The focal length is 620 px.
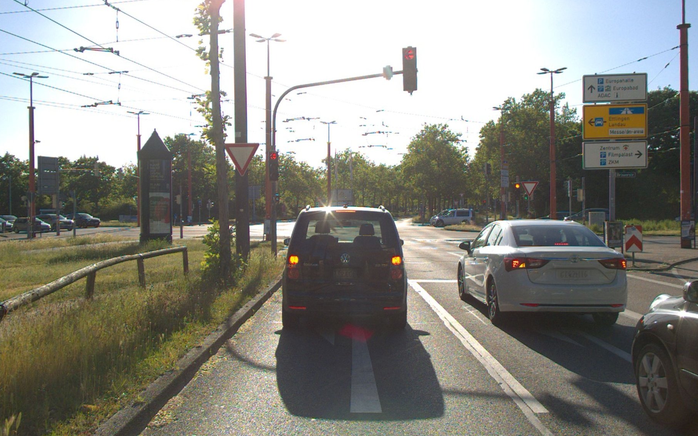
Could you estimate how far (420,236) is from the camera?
138 ft

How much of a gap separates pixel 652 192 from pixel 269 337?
2656 inches

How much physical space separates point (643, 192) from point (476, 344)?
6591 cm

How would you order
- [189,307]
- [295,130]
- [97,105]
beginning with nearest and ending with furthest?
[189,307] → [97,105] → [295,130]

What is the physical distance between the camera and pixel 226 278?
11977 mm

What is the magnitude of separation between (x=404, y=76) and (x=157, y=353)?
486 inches

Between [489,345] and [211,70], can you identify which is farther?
[211,70]

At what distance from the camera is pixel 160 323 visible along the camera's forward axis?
7.34 meters

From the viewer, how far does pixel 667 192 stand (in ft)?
217

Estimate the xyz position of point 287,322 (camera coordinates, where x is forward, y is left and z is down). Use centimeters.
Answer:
(842, 83, 135)

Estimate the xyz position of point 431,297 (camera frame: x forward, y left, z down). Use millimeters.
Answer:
(11677, -1560, 1421)

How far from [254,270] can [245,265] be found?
2.16 ft

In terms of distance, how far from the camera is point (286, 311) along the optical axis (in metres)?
9.68

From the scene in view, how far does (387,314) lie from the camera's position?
8100mm

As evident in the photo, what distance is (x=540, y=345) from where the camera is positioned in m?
7.49

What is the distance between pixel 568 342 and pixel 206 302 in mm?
4776

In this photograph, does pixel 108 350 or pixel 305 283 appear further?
pixel 305 283

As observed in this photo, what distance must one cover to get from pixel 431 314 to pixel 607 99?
51.9 feet

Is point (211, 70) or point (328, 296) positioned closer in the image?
point (328, 296)

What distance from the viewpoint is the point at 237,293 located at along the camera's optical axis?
1043 centimetres

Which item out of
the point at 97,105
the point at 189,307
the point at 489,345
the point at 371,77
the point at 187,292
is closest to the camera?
the point at 489,345

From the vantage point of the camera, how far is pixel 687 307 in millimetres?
4503

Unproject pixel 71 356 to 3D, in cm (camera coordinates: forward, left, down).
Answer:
(530, 236, 113)
